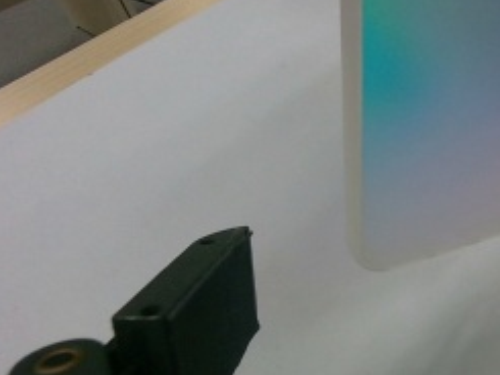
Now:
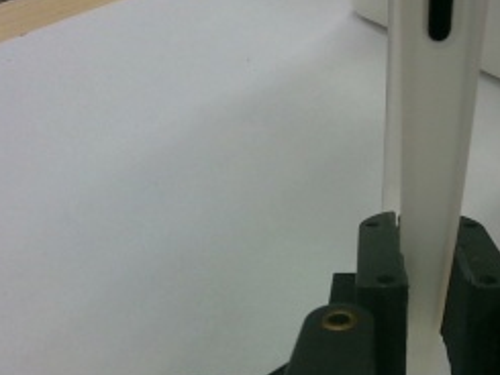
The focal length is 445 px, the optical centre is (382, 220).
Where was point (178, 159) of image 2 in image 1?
[233, 162]
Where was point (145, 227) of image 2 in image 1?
[212, 223]
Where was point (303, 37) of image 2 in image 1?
[330, 37]
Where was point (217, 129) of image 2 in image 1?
[263, 131]
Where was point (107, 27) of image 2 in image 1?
[157, 56]
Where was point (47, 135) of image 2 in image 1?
[121, 156]
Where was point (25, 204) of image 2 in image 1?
[111, 216]
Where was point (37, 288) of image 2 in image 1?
[130, 284]
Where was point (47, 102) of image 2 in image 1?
[117, 129]
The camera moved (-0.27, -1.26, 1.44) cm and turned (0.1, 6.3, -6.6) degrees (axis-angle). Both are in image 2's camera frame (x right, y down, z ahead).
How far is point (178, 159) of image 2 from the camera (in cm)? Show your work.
In image 1: (233, 162)
Lens distortion: small
Without the rotation = (233, 162) rotated by (-0.1, -6.3, 6.6) degrees = (185, 140)
Disparity in y = 140 - 159 = -19 px
Pixels from centre = 140 - 220 = -80 px
Depth = (focal length · move down - pixels from centre · move ahead) / disparity = (445 · (-1.26) - (-80) · 1.44) / (-19) = (-560.7 - (-115.2)) / (-19) = -445.5 / (-19) = 23.4 cm
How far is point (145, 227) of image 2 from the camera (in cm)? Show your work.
In image 1: (212, 223)
Lens distortion: small
Without the rotation = (212, 223) rotated by (-0.1, -6.3, 6.6) degrees = (154, 200)
Disparity in y = 200 - 227 = -27 px
Pixels from centre = 200 - 220 = -20 px
Depth = (focal length · move down - pixels from centre · move ahead) / disparity = (445 · (-1.26) - (-20) · 1.44) / (-27) = (-560.7 - (-28.8)) / (-27) = -531.9 / (-27) = 19.7 cm
